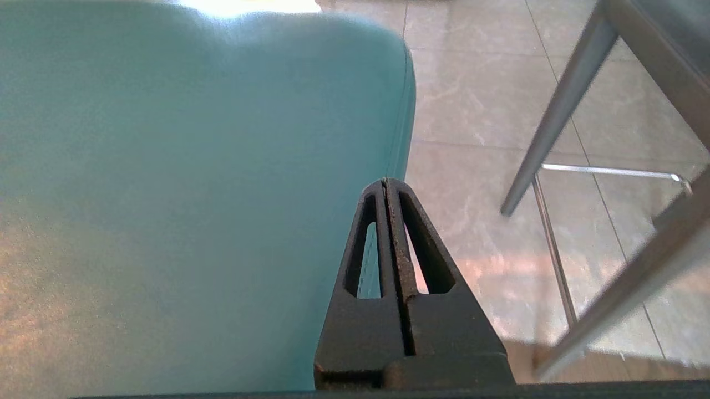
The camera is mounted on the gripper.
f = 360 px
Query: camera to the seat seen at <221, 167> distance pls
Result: 22 centimeters
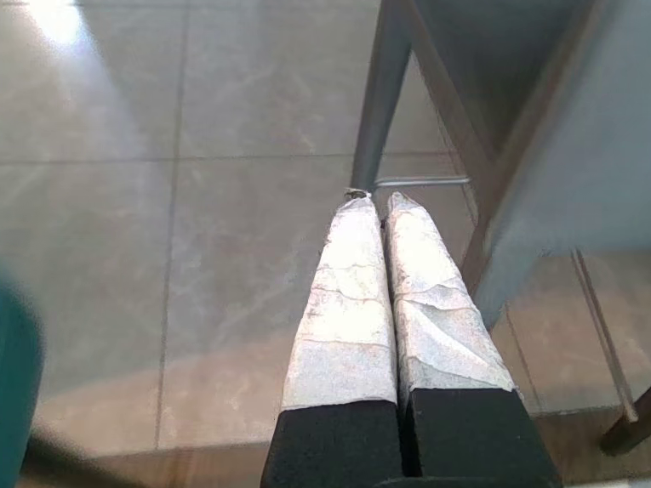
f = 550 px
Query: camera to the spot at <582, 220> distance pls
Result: 39 centimeters
